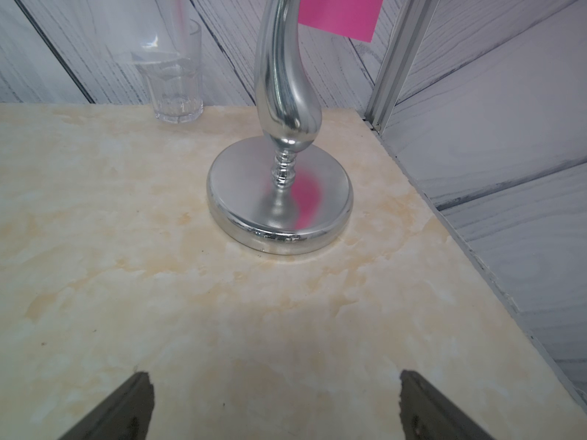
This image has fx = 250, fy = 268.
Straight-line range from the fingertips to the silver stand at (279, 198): 14.6 cm.
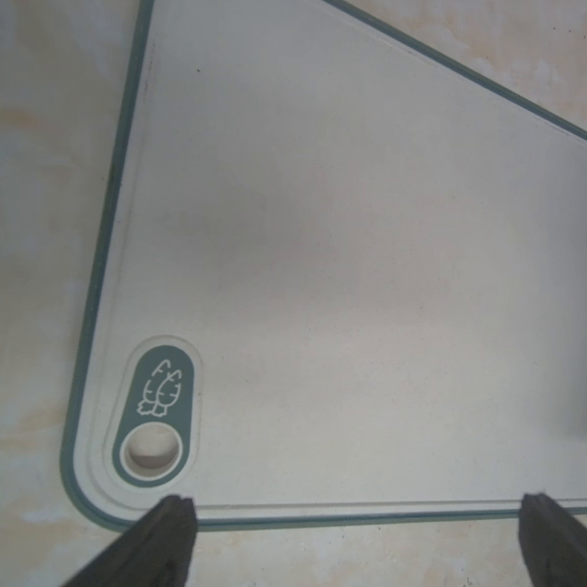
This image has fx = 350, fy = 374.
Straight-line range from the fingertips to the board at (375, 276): 13.7 cm.
